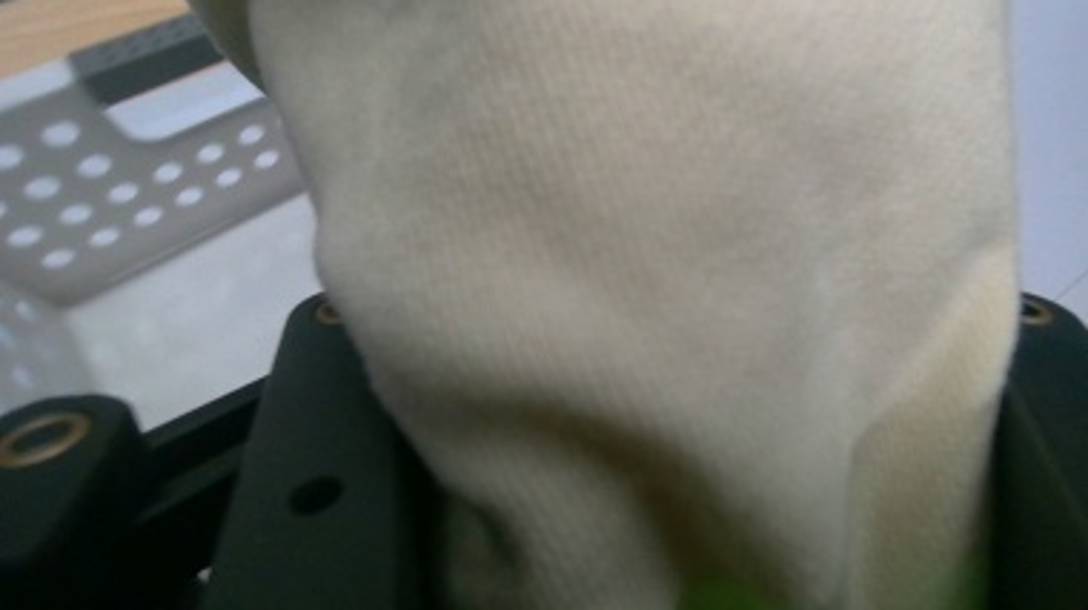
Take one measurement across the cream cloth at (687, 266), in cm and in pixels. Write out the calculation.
Real size ≈ 7.1 cm
Endpoints: (319, 266), (1014, 266)
Size in pixels = 1014 − 319 = 695 px
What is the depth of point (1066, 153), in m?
0.330
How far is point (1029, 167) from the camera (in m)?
0.323
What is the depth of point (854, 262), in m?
0.061
